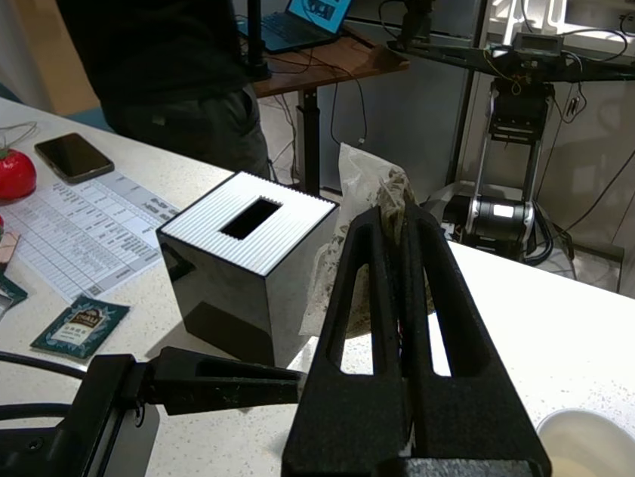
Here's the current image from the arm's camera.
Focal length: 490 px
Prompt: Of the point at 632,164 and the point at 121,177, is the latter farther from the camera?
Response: no

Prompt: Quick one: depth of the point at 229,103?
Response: 102 cm

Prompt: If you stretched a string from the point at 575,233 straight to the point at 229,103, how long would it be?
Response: 134 cm

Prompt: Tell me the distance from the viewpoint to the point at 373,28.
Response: 159 cm

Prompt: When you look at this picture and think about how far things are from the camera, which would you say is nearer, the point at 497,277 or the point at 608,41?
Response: the point at 497,277

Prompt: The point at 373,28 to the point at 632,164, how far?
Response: 95 cm

